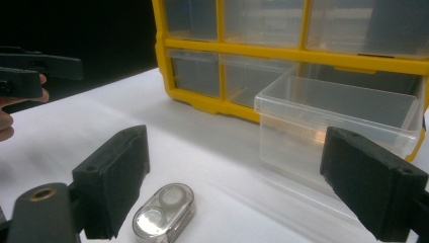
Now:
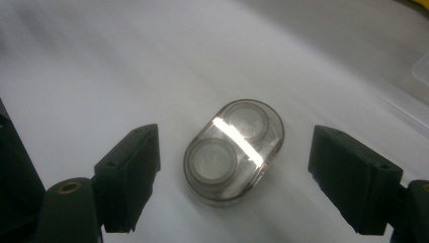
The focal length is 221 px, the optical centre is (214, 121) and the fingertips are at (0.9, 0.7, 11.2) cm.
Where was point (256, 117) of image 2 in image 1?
[178, 192]
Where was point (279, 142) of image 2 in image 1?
[191, 203]
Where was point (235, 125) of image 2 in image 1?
[165, 198]
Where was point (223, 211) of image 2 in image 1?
out of view
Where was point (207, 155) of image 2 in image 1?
[147, 216]
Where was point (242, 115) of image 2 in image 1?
[170, 193]
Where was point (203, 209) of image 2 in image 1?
out of view
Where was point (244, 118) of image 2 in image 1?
[171, 194]
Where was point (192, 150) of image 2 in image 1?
[138, 215]
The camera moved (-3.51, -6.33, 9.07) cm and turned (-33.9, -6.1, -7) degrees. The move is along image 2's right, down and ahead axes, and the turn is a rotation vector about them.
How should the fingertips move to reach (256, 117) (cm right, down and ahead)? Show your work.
In image 1: (178, 192)
Lens distortion: small
With the camera's turn undone = (178, 192) rotated by (33.9, 6.1, 7) degrees = (202, 54)
Shift in y = 54 - 117 = -63 px
Pixels from centre = 54 - 121 = -67 px
Depth = (focal length * move down - pixels from centre * move ahead) / shift = (221 * (-6.33) - (-67) * 9.07) / (-63) = (-1398.93 - (-607.69)) / (-63) = -791.24 / (-63) = 12.6 cm
Right of the camera = (x - centre x) * depth / focal length = (256 - 214) * 12.6 / 221 = 2.4 cm
Down from the camera = (y - centre y) * depth / focal length = (117 - 121) * 12.6 / 221 = -0.2 cm
Offset = (right, down, depth) - fingertips = (2.4, -0.2, 12.6) - (0.9, 0.7, 11.2) = (1.5, -0.9, 1.4) cm
Between the fingers? no
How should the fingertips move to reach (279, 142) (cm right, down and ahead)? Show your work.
In image 1: (191, 203)
Lens distortion: small
With the camera's turn undone = (191, 203) rotated by (33.9, 6.1, 7) degrees = (214, 66)
Shift in y = 66 - 142 = -76 px
Pixels from centre = 66 - 121 = -55 px
Depth = (focal length * move down - pixels from centre * move ahead) / shift = (221 * (-6.33) - (-55) * 9.07) / (-76) = (-1398.93 - (-498.85)) / (-76) = -900.08 / (-76) = 11.8 cm
Right of the camera = (x - centre x) * depth / focal length = (279 - 214) * 11.8 / 221 = 3.5 cm
Down from the camera = (y - centre y) * depth / focal length = (142 - 121) * 11.8 / 221 = 1.1 cm
Offset = (right, down, depth) - fingertips = (3.5, 1.1, 11.8) - (0.9, 0.7, 11.2) = (2.6, 0.4, 0.6) cm
Between the fingers? maybe
